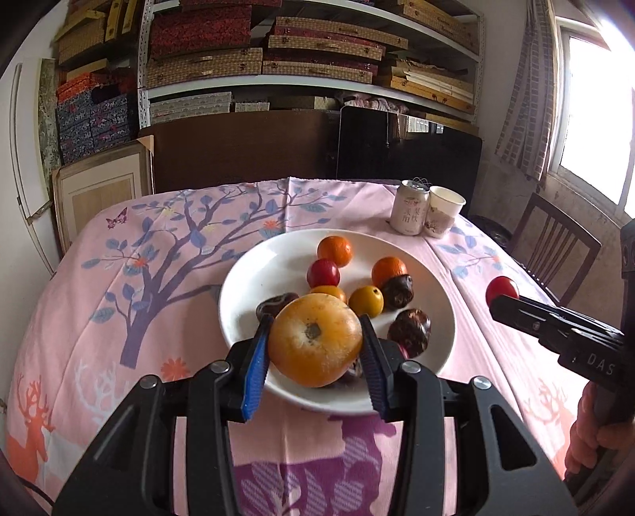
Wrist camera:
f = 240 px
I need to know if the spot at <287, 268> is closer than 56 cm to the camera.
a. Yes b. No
a
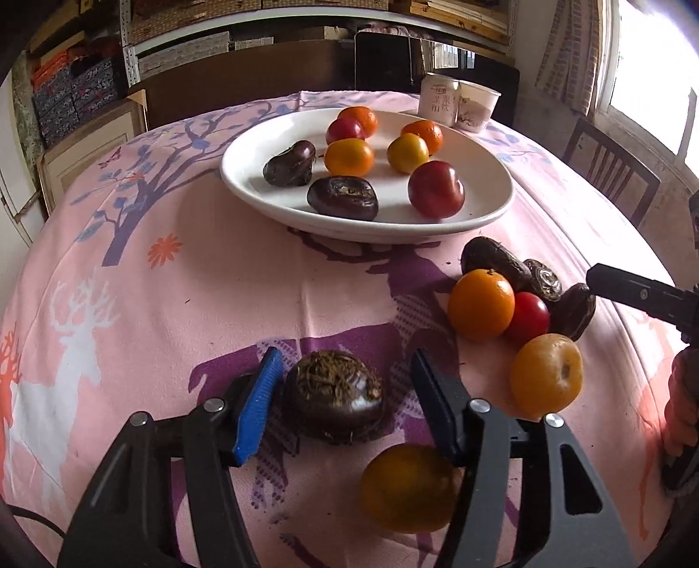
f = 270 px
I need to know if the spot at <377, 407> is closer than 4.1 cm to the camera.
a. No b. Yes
a
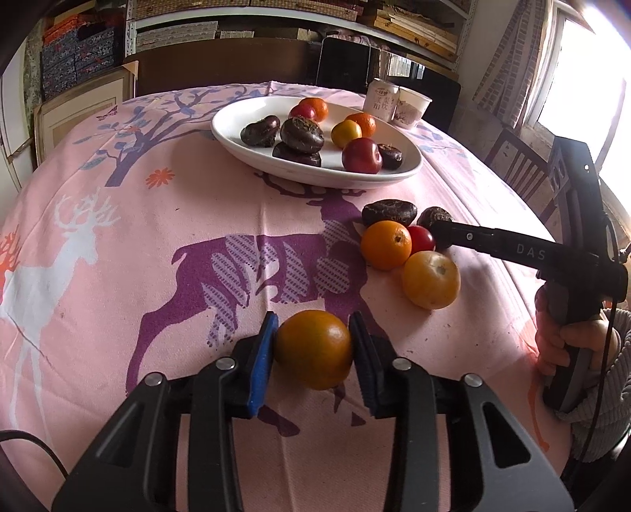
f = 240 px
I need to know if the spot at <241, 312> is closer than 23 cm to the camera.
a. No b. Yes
b
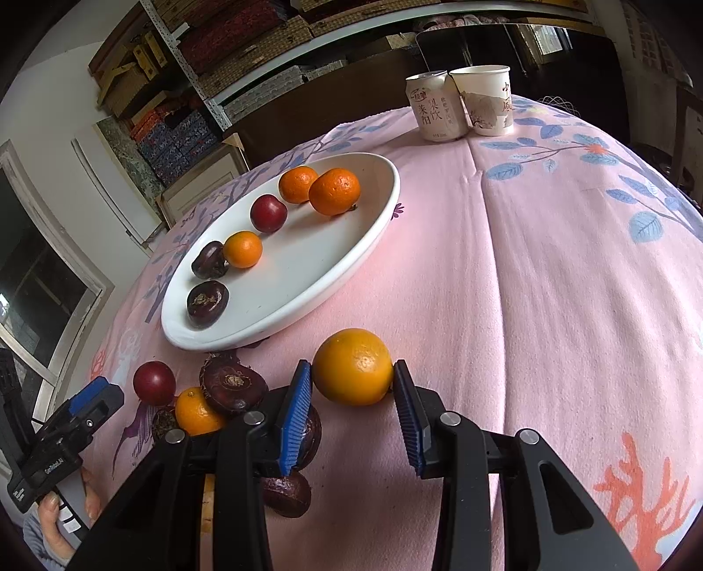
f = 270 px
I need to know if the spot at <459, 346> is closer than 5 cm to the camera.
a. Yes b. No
b
